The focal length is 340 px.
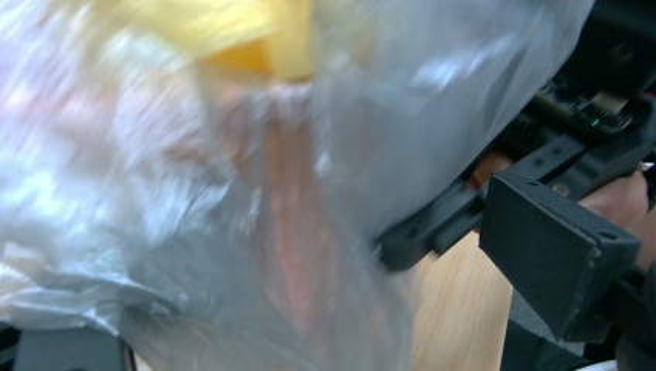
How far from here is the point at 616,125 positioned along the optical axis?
12.7cm

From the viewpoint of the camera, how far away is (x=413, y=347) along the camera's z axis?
296 mm

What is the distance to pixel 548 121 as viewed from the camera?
134mm

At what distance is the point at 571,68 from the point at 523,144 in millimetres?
33

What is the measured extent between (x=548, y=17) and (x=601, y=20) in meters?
0.027

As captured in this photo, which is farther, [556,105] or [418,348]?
[418,348]

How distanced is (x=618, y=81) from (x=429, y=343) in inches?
9.78

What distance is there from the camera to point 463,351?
0.289 metres

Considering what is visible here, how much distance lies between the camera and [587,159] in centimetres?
11.7

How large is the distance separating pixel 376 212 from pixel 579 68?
100mm

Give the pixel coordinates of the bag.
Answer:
(232, 201)

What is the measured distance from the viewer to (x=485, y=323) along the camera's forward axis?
1.019 feet

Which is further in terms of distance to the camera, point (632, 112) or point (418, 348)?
point (418, 348)

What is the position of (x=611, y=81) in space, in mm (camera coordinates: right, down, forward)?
(109, -40, 129)

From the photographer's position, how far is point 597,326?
0.061 meters

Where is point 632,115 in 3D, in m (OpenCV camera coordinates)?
(0.119, -0.028, 0.131)

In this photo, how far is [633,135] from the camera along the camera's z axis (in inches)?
5.17

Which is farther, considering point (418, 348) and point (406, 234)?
point (418, 348)
